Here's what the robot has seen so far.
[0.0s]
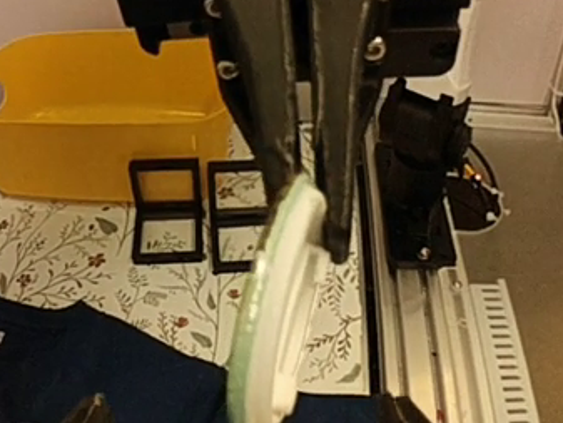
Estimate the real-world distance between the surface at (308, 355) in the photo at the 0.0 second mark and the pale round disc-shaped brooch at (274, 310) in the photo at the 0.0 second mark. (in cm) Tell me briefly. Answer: Straight line: 40.3 centimetres.
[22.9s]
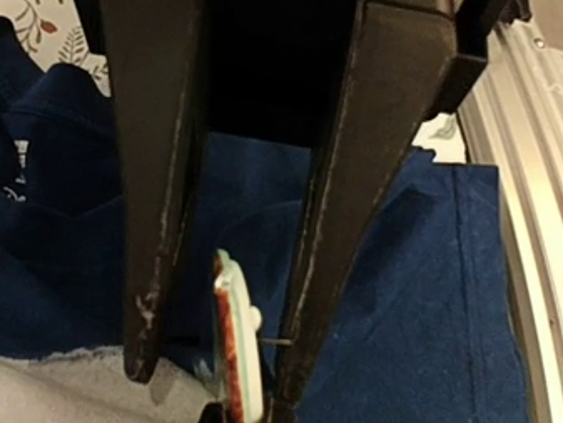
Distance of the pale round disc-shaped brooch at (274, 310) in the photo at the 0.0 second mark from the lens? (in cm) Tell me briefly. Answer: Maybe 8.6 centimetres.
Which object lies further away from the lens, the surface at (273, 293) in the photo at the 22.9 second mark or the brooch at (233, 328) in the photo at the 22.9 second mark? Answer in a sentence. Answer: The surface at (273, 293) in the photo at the 22.9 second mark is the more distant one.
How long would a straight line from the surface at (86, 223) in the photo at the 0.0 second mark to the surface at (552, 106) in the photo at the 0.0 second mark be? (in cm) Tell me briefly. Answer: About 63.7 centimetres apart.
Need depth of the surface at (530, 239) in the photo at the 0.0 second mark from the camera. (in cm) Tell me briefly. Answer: Depth: 57.7 centimetres.
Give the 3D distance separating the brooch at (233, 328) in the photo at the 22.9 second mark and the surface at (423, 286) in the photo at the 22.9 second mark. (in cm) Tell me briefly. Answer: About 17.3 centimetres.
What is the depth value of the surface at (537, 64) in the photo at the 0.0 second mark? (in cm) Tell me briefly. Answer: Somewhere near 72.6 centimetres.
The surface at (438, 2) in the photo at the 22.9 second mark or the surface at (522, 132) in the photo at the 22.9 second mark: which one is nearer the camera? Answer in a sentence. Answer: The surface at (438, 2) in the photo at the 22.9 second mark sits closer.
